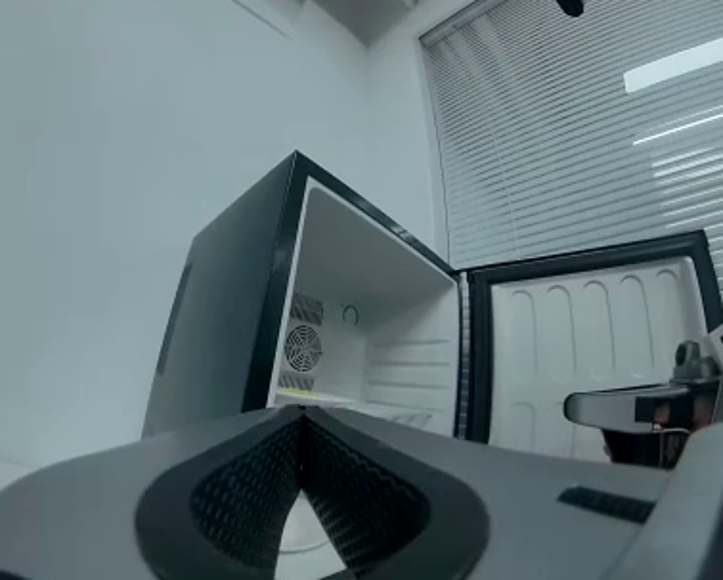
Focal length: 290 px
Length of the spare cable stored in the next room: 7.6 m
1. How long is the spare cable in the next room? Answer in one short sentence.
The spare cable is 7.6 m long.
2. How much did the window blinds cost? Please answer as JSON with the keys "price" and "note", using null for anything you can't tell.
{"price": null, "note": "The photo doesn't show what the blinds cost."}
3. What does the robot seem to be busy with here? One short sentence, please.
It seems to be working at a small fridge whose door is open.
4. Could you work out the distance between the spot at pixel (500, 98) and the fridge at (347, 330)?
Roughly 77.5 cm
5. Find the depth of the spot at pixel (125, 489).
Roughly 4.4 cm
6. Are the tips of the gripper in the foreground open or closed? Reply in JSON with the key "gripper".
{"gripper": "closed"}
